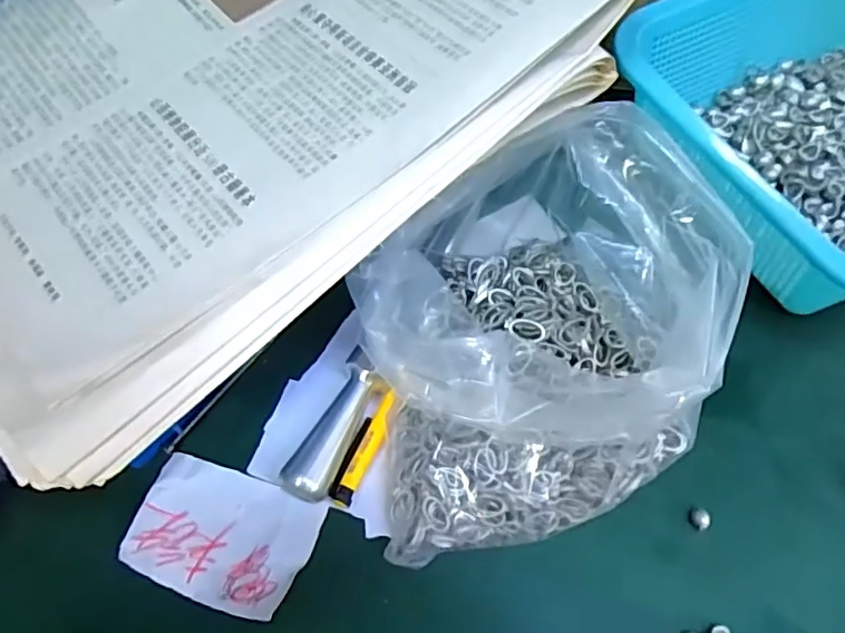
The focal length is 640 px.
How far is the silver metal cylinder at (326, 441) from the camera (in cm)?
28.9
